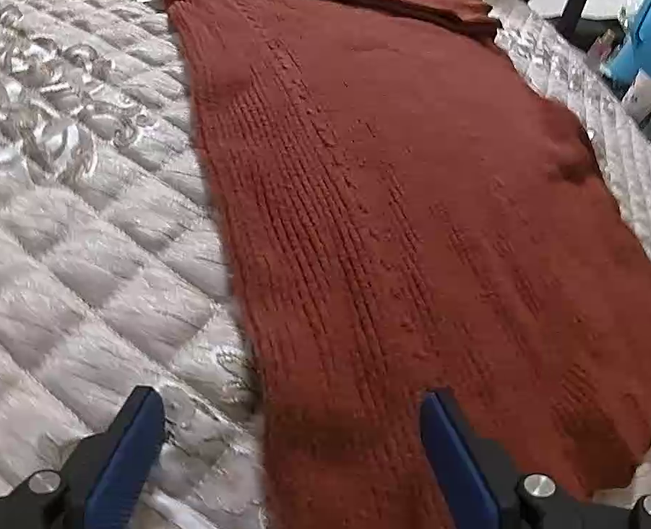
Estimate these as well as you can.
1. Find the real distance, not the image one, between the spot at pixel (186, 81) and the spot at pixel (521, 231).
19.9 cm
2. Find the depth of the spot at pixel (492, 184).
24.2 cm
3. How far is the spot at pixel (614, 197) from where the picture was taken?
33.9 cm
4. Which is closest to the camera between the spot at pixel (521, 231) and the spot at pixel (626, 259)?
the spot at pixel (521, 231)
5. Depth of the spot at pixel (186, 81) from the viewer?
21.9 cm
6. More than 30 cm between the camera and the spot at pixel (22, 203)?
nope
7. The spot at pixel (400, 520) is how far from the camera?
12.3 cm
